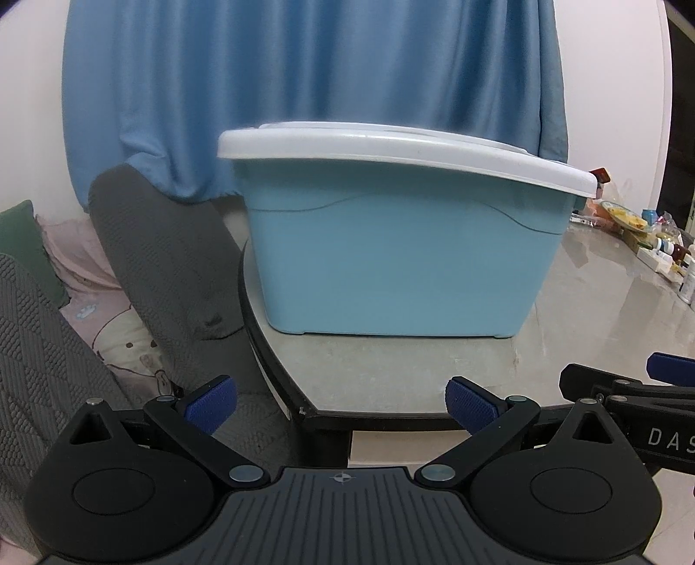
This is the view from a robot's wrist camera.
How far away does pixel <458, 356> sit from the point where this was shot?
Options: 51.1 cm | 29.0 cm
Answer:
29.0 cm
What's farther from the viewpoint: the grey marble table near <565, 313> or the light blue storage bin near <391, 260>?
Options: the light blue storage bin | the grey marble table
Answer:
the grey marble table
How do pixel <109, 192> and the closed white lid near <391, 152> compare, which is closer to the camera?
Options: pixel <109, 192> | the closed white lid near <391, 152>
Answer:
the closed white lid near <391, 152>
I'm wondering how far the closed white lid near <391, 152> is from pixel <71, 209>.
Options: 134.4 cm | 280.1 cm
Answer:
134.4 cm
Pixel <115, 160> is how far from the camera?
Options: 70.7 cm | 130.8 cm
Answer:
70.7 cm
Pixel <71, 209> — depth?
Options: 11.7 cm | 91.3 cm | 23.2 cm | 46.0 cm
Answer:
91.3 cm
